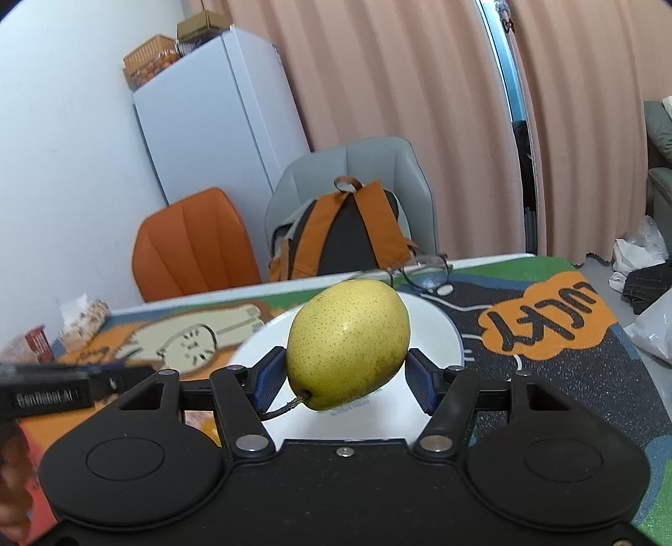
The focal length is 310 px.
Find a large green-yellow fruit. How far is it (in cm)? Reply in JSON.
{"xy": [348, 342], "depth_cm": 11.8}
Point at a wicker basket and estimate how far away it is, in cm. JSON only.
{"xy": [157, 53], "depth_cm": 82.7}
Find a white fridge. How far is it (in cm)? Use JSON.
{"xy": [218, 118], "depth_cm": 94.2}
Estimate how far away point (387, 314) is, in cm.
12.8
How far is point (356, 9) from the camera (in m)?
1.026
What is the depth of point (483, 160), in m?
1.272
